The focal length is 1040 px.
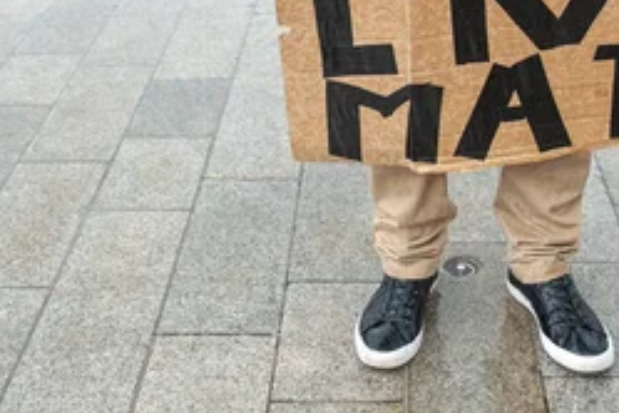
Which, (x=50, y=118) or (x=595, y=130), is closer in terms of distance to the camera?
(x=595, y=130)

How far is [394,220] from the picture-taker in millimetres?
2461

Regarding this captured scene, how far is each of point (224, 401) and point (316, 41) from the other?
33.0 inches

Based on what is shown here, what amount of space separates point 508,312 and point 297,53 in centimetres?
91

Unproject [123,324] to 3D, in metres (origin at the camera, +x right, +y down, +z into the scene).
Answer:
(-0.46, 0.29, 2.66)

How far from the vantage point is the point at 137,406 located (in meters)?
2.40

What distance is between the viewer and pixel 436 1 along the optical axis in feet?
7.03

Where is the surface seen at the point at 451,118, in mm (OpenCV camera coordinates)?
(309, -193, 2260)

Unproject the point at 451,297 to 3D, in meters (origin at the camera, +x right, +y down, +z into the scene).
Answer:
(0.37, 0.23, 2.72)

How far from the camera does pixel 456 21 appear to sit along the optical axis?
2170 millimetres

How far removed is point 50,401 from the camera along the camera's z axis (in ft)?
7.95

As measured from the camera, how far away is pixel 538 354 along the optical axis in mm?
2507

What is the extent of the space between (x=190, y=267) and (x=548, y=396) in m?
1.02

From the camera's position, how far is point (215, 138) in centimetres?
348

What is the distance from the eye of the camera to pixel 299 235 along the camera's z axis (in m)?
2.98

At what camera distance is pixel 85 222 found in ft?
10.1

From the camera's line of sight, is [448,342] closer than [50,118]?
Yes

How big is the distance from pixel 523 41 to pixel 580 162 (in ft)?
1.16

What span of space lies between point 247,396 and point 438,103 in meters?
0.79

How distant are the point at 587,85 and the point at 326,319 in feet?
2.88
